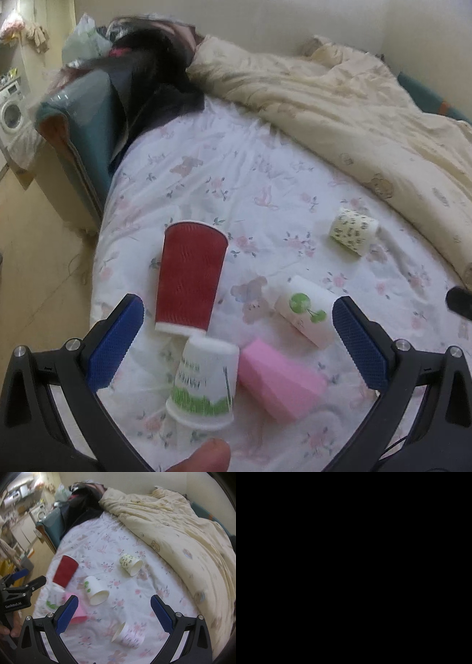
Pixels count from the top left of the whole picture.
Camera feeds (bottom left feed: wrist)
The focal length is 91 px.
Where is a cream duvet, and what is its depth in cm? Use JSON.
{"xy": [177, 531], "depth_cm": 36.8}
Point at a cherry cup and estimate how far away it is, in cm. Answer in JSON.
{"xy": [96, 590], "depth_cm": 25.2}
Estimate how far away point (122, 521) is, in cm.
54.0
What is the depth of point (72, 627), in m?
0.245
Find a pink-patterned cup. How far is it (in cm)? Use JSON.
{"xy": [128, 636], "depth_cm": 18.1}
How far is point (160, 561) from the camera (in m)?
0.355
